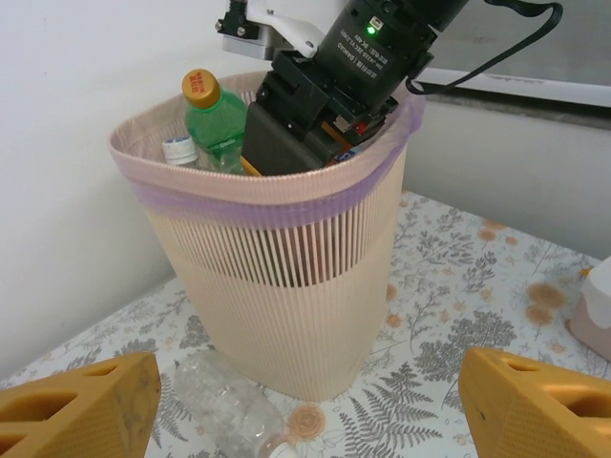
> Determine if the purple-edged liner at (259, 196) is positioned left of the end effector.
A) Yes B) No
A
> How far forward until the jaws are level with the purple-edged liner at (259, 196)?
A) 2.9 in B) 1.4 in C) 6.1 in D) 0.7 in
C
